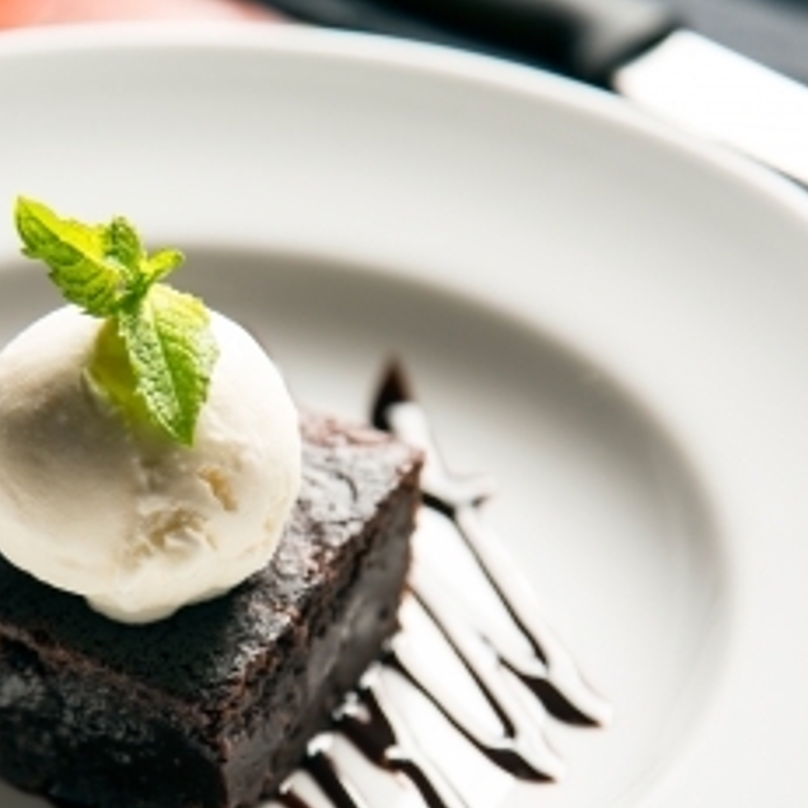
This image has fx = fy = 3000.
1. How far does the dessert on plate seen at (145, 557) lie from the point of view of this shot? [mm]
Roughly 459 mm from the viewpoint.
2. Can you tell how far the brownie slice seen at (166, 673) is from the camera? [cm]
The camera is 46.6 cm from the brownie slice seen at (166, 673).
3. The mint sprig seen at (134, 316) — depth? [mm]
The camera is 457 mm from the mint sprig seen at (134, 316).
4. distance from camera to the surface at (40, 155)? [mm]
The depth is 567 mm.
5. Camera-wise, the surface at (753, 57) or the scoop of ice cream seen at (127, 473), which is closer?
The scoop of ice cream seen at (127, 473) is closer to the camera.
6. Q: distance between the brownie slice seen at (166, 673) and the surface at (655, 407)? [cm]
My estimate is 11.1 cm.
